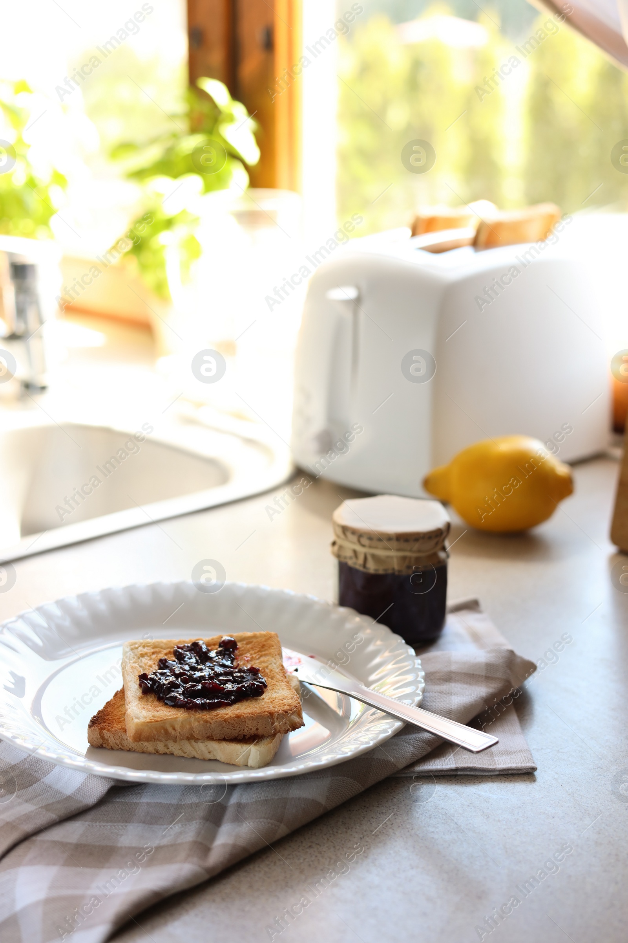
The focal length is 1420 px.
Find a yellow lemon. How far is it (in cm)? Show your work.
Position in the image: (502, 483)
Edges: (423, 485), (572, 481)
Apparent size = √((572 − 423)² + (485 − 481)²) = 149 px
Physical size ≈ 10.9 cm
Depth = focal length × physical size / apparent size = 1420 × 10.9 / 149 = 103.9 cm
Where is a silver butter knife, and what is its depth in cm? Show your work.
Position in the image: (393, 705)
Edges: (296, 666), (493, 745)
Apparent size = √((493 − 296)² + (745 − 666)²) = 212 px
Physical size ≈ 11.0 cm
Depth = focal length × physical size / apparent size = 1420 × 11.0 / 212 = 73.7 cm
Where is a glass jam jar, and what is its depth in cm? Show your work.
Position in the image: (393, 562)
Edges: (371, 498), (424, 643)
Apparent size = √((424 − 371)² + (643 − 498)²) = 154 px
Physical size ≈ 9.3 cm
Depth = focal length × physical size / apparent size = 1420 × 9.3 / 154 = 85.8 cm
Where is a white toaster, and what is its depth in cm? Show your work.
Position in the image: (444, 356)
Edges: (295, 387), (600, 327)
Apparent size = √((600 − 295)² + (387 − 327)²) = 311 px
Physical size ≈ 24.6 cm
Depth = focal length × physical size / apparent size = 1420 × 24.6 / 311 = 112.3 cm
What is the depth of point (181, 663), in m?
0.76
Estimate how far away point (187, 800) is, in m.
0.71
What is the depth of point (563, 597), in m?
0.97
